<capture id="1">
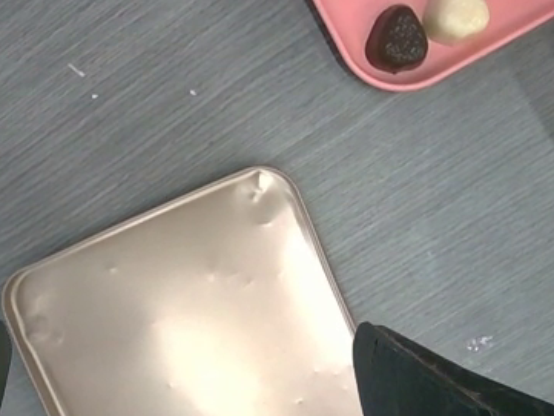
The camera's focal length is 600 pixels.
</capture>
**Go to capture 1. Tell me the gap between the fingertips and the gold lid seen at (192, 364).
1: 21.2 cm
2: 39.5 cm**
1

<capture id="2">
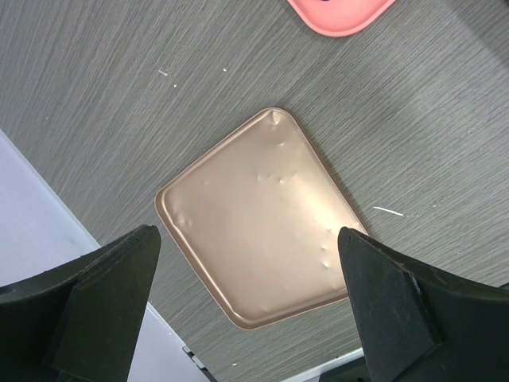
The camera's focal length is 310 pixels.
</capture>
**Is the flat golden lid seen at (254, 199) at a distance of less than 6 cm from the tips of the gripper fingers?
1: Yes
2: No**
2

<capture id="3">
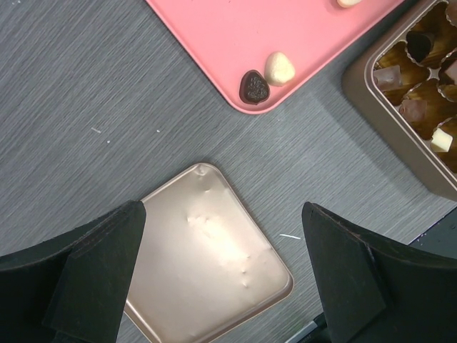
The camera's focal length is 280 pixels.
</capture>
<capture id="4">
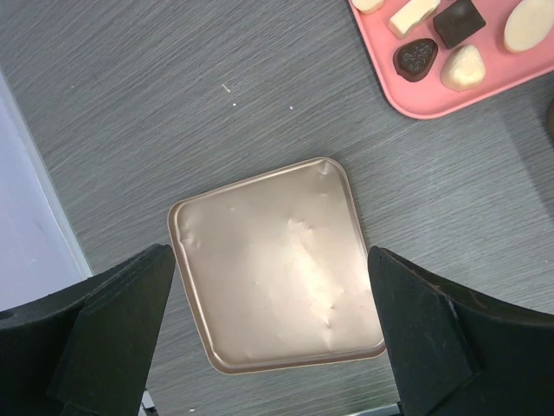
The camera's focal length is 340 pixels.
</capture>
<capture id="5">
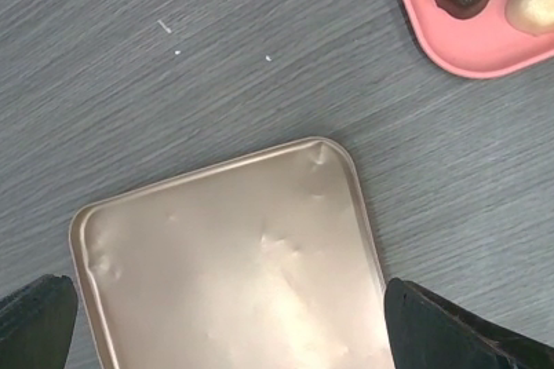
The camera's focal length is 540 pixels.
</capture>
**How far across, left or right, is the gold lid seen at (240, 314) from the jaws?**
right: 0.4 cm

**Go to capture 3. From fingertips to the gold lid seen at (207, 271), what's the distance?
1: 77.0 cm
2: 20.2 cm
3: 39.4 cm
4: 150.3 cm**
2

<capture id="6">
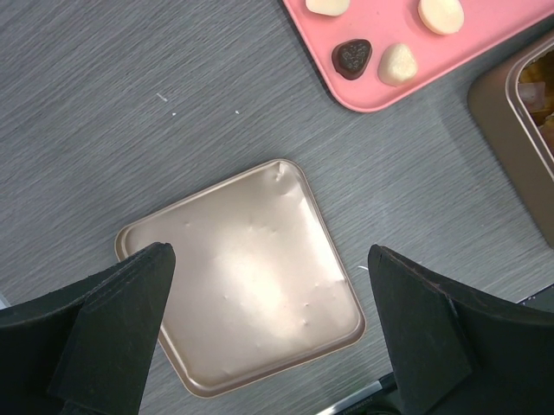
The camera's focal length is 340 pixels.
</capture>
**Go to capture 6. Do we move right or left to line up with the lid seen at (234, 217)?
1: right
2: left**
2

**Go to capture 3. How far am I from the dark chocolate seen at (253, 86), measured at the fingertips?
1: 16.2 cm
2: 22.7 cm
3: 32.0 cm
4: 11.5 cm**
1

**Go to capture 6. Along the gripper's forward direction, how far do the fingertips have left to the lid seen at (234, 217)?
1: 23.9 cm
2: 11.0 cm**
2

